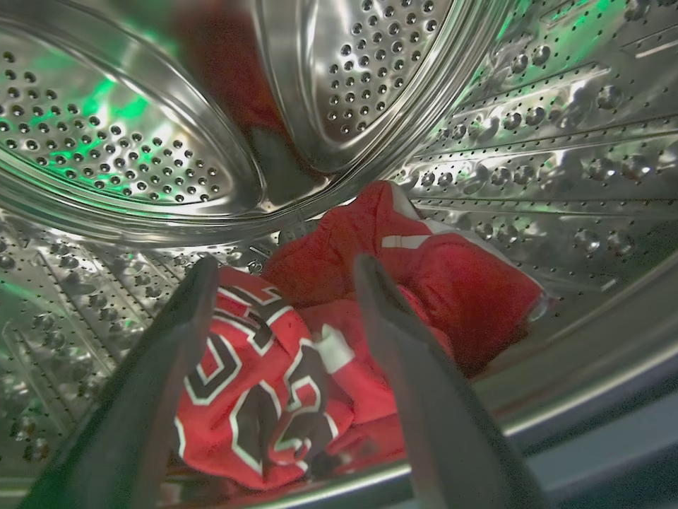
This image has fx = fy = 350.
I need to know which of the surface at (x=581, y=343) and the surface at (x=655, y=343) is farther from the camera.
surface at (x=581, y=343)
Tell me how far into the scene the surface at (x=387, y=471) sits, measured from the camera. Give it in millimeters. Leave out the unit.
145
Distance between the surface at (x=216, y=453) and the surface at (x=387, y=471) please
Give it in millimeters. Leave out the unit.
71
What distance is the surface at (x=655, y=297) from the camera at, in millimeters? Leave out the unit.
133
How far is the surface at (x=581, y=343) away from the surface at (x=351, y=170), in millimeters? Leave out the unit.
303
